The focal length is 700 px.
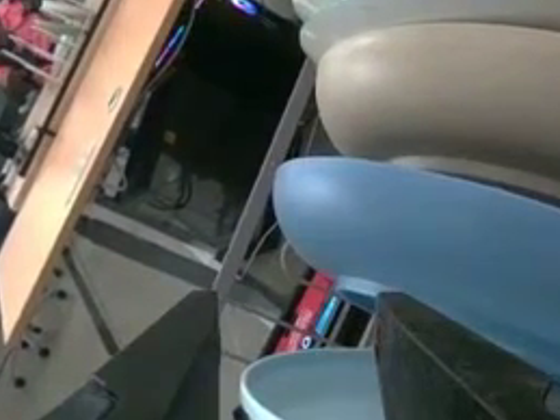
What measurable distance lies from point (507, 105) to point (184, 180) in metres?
2.186

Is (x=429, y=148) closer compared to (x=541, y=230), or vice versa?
(x=541, y=230)

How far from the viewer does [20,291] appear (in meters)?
1.822

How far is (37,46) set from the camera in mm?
2740

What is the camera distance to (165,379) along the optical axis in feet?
0.243

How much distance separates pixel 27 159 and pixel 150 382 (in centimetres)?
253.3

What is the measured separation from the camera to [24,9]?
269.2 cm

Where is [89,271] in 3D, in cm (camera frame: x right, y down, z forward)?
(-112.2, 36.0, 404.8)

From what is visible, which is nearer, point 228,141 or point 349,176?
point 349,176

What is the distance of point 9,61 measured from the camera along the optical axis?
2.812 metres

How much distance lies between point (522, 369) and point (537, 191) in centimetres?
15.4

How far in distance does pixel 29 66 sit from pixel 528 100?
2.802m

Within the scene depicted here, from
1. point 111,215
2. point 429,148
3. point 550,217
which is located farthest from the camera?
point 111,215

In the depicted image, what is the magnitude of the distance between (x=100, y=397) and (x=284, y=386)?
9.00 inches

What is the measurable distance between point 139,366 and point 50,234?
1838 mm

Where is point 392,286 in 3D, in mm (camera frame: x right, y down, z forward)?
(35, 25, 228)

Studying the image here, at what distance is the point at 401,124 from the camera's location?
0.247 meters

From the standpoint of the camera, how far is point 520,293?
196mm

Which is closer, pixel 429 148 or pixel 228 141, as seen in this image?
pixel 429 148

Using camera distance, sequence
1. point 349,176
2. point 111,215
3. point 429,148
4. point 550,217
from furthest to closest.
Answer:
1. point 111,215
2. point 429,148
3. point 349,176
4. point 550,217

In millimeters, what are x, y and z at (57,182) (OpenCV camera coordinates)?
(-646, -78, 1984)

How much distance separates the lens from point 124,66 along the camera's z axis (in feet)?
6.344

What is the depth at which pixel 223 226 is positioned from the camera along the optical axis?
2.496 metres
